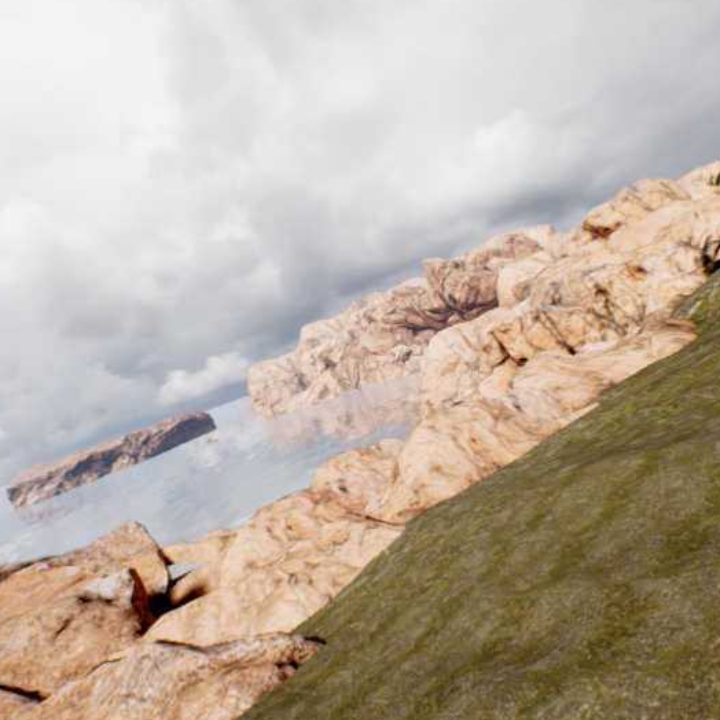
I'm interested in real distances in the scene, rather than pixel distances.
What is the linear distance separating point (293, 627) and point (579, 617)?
16.9 m

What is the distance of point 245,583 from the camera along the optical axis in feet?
82.5

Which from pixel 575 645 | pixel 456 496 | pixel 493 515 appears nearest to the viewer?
pixel 575 645

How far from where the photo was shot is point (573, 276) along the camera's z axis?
65577 millimetres

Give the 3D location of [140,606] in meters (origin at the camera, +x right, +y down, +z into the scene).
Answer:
(-18.16, 20.56, 35.68)

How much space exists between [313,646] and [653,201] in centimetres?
9018

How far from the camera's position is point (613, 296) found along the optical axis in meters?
63.1

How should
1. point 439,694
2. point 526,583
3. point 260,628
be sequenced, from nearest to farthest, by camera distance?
point 439,694 → point 526,583 → point 260,628

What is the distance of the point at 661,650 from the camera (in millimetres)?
6544

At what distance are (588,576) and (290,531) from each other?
25.8 m

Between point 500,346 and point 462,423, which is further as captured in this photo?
point 500,346

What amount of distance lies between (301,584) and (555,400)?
2979 centimetres

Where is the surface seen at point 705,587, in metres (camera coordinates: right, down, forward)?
(5.96, 3.95, 7.41)

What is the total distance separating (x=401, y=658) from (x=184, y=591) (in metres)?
39.8

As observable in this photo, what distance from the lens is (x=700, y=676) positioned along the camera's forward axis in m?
5.70

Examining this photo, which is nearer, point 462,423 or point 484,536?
point 484,536

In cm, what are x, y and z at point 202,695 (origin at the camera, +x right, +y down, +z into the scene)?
(-565, 1213, 1534)

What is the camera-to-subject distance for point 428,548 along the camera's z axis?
20248 mm

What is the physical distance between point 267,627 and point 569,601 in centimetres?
1737

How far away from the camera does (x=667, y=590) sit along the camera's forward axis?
7.96 meters

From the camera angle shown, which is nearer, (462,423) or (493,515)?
(493,515)

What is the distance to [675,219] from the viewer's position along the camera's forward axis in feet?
211

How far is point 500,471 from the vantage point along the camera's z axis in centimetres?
2927
